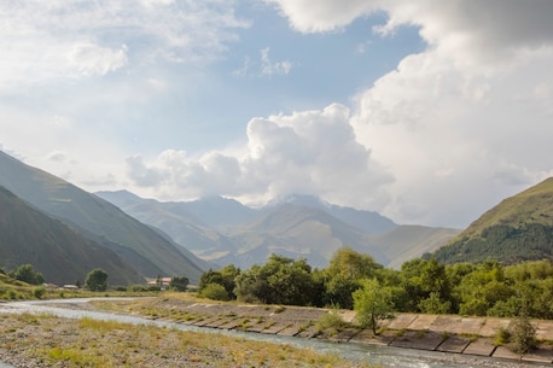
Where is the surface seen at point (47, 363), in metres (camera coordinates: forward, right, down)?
(33.55, -17.63, 13.88)

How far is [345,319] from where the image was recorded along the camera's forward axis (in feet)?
228

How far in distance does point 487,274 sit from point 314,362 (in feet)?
168

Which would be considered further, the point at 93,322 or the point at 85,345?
the point at 93,322

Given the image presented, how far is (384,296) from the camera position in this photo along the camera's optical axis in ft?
206

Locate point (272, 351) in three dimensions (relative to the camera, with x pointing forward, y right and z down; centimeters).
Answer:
(4519, -46, 1689)

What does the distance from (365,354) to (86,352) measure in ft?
97.7

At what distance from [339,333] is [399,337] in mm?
8433

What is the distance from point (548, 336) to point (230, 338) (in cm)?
3580

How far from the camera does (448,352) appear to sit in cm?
5255

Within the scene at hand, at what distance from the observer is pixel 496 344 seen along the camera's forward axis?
5174 centimetres

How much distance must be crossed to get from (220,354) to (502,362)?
94.1 feet

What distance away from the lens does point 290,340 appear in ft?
202

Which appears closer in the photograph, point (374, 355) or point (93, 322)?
point (374, 355)

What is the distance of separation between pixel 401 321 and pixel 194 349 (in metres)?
33.2

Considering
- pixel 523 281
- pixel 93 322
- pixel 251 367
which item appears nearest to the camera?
pixel 251 367

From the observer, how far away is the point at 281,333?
224ft

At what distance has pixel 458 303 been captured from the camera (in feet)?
252

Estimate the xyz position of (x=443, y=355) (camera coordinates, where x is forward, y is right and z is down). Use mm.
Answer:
(51207, 18489, 19115)

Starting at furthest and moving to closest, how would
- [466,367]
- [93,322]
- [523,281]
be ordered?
1. [523,281]
2. [93,322]
3. [466,367]

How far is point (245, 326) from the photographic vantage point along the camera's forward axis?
73.8 metres

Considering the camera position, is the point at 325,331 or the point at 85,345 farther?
the point at 325,331

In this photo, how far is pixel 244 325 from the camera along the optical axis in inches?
2945
